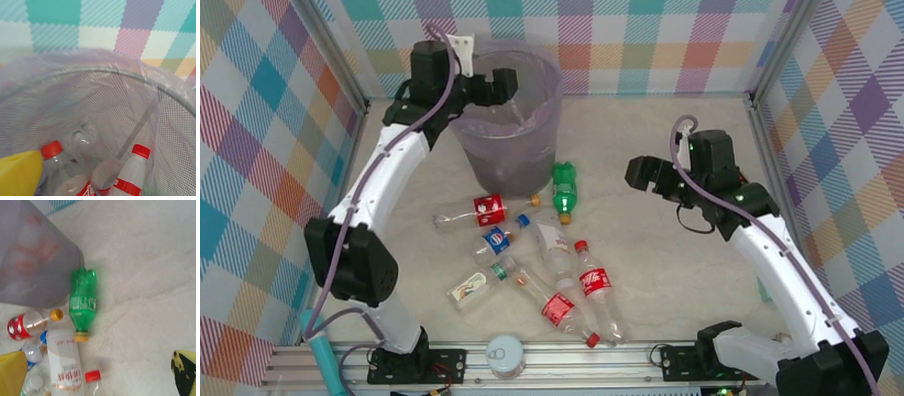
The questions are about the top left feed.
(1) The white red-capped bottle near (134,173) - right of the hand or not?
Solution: Yes
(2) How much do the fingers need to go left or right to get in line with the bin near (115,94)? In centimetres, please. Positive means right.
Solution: -0.8
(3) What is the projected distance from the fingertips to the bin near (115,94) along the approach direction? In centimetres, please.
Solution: 13.5
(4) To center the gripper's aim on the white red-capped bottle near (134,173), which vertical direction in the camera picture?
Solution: down
